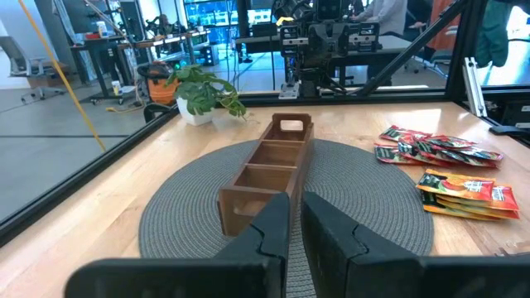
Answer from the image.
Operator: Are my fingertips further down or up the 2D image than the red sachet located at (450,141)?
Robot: In the 2D image, the fingertips appear further down.
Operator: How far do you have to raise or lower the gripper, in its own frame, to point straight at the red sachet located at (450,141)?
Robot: Move the gripper 7.5 cm down.
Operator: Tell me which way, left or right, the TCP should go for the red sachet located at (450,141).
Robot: The answer is right.
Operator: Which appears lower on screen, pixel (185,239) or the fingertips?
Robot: In the photo, pixel (185,239) appears lower than the fingertips.
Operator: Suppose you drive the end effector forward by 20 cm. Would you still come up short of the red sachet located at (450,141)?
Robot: Yes.
